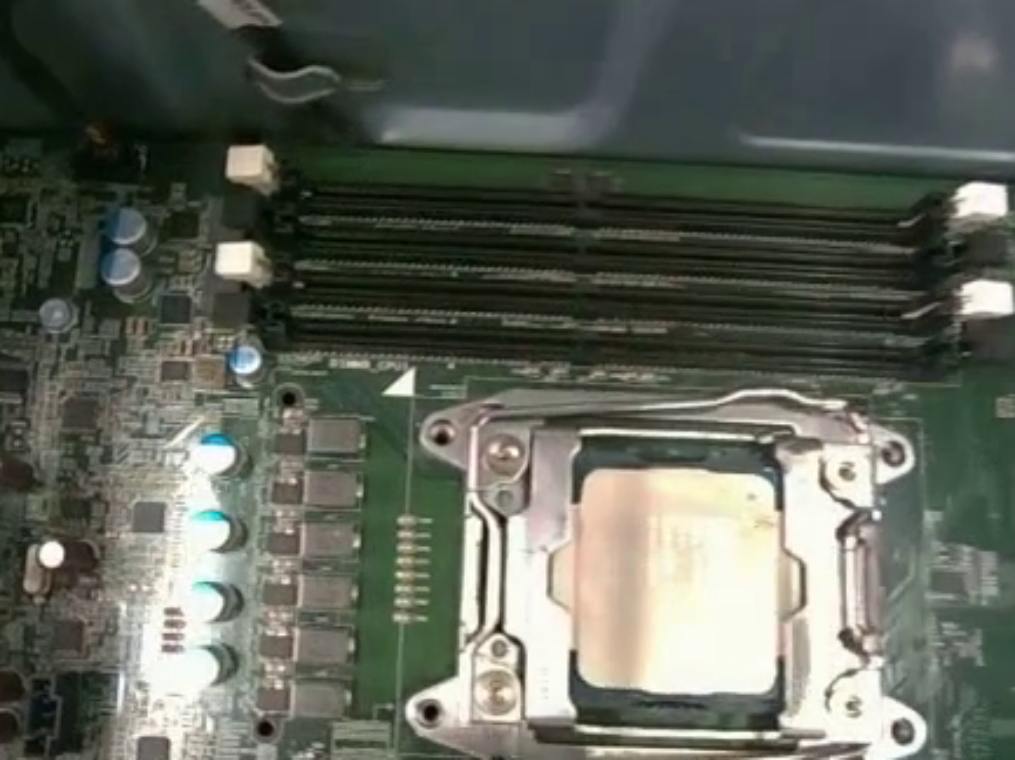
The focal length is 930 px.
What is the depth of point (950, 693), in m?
0.19
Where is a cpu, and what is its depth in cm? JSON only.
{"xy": [676, 585], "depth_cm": 18.3}
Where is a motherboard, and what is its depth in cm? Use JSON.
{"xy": [57, 575], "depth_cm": 18.8}
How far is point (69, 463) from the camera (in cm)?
19.2
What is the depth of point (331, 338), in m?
0.20
